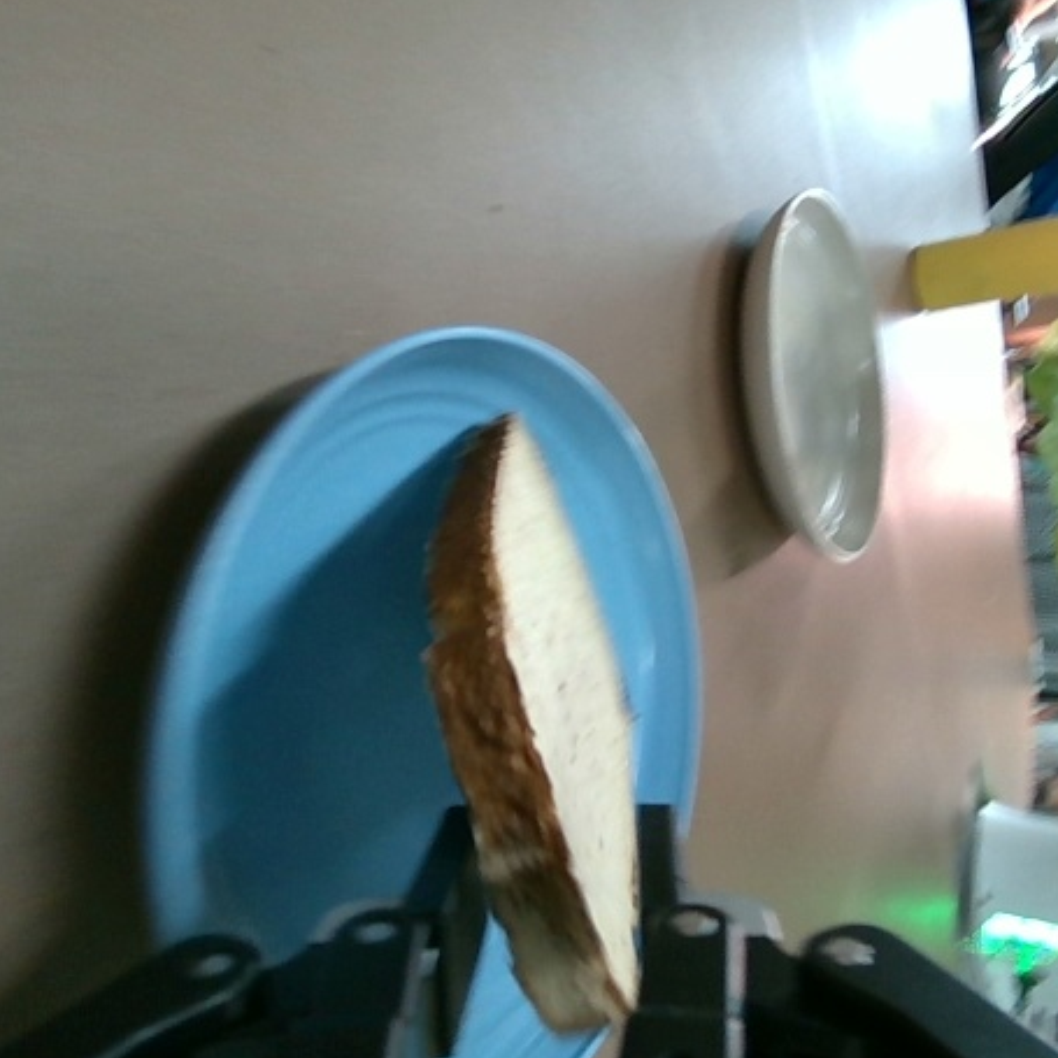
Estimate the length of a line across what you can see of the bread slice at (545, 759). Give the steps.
Real span: about 12.1 cm
Edges: (467, 446), (610, 1019)
Span in the image = sqrt((610 - 467)^2 + (1019 - 446)^2) = 591 px
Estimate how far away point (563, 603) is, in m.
0.200
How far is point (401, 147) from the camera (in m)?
0.249
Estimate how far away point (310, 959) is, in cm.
11.7
